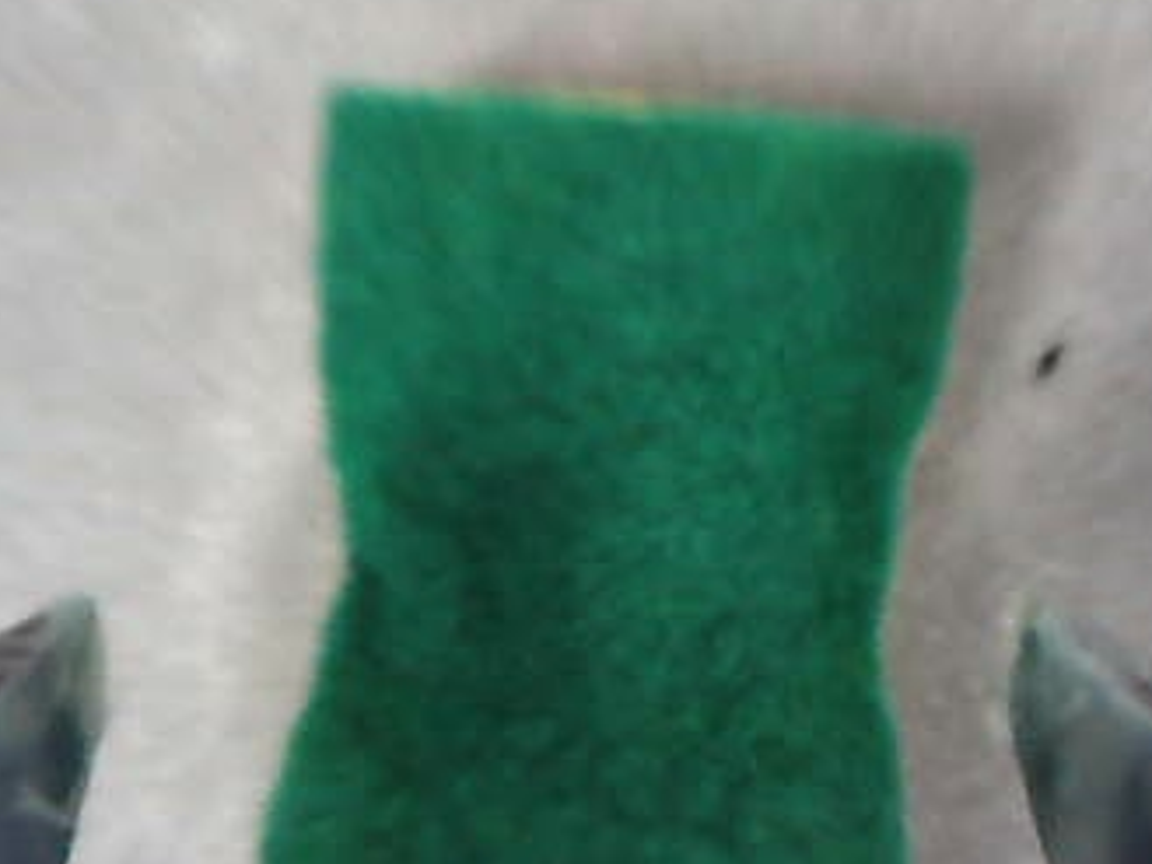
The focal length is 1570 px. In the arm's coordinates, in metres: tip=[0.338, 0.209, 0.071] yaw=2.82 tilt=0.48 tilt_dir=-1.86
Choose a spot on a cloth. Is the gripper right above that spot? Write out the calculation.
Cloth: pixel (621, 673)
Going straight down, the gripper lands at: (561, 616)
Gap right in the picture ~ 0.006 m
Gap up in the picture ~ -0.006 m
Picture right, in the arm's axes = (cos(yaw), sin(yaw)) = (cos(2.82), sin(2.82)) = (-0.949, 0.316)
Picture up, in the arm's axes = (-sin(yaw), cos(yaw)) = (-0.316, -0.949)
Move = gap right * picture right + gap up * picture up = 0.006 * (-0.949, 0.316) + (-0.006) * (-0.316, -0.949) = (-0.004, 0.008) m
New position = tip + move = (0.338, 0.209) + (-0.004, 0.008) = (0.334, 0.217) m
Length of the move = sqrt((-0.004)**2 + 0.008**2) = 0.009 m
Lined up (within 0.02 m)? 0.009 < 0.02, so yes
